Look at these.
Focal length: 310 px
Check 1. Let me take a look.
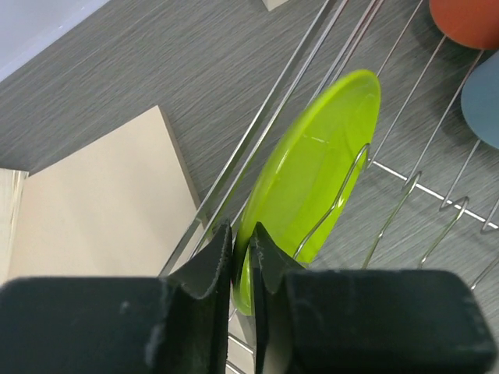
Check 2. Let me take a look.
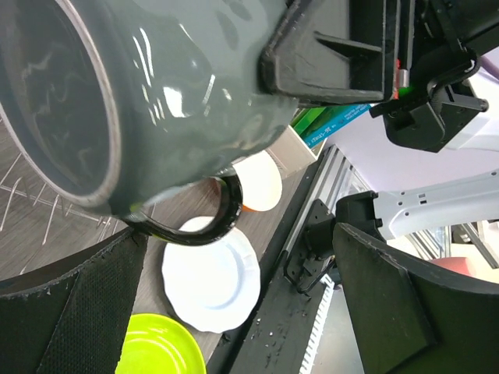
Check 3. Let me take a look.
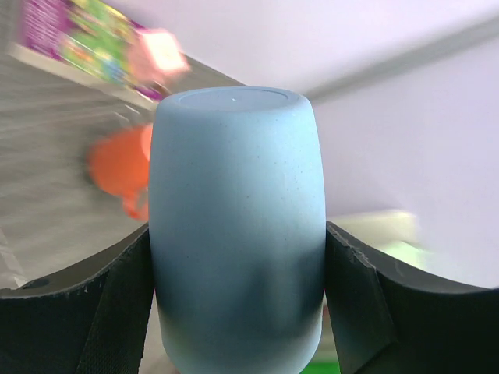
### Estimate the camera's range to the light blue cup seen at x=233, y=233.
The camera sees the light blue cup seen at x=233, y=233 at a depth of 95mm.

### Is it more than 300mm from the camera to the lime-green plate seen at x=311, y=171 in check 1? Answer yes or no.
No

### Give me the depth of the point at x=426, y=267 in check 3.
The range from the camera to the point at x=426, y=267 in check 3 is 618mm.

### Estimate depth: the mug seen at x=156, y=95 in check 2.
The image puts the mug seen at x=156, y=95 in check 2 at a depth of 76mm.

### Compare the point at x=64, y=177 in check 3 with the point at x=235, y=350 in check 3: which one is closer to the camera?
Weighing the point at x=64, y=177 in check 3 against the point at x=235, y=350 in check 3 for camera distance, the nearer is the point at x=235, y=350 in check 3.

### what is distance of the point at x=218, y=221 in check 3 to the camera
The distance from the camera to the point at x=218, y=221 in check 3 is 95mm.

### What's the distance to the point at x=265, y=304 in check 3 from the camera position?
The distance between the lens and the point at x=265, y=304 in check 3 is 103mm.

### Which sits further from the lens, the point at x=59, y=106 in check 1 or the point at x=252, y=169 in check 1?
Between the point at x=252, y=169 in check 1 and the point at x=59, y=106 in check 1, the one lying at greater depth is the point at x=59, y=106 in check 1.

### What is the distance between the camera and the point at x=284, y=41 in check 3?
The point at x=284, y=41 in check 3 sits 594mm from the camera.

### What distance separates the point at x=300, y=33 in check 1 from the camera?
From where the picture was taken, the point at x=300, y=33 in check 1 is about 288mm away.

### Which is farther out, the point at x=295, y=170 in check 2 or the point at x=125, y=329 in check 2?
Of the point at x=295, y=170 in check 2 and the point at x=125, y=329 in check 2, the one sitting further away is the point at x=295, y=170 in check 2.

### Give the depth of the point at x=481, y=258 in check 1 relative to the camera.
The camera sees the point at x=481, y=258 in check 1 at a depth of 243mm.

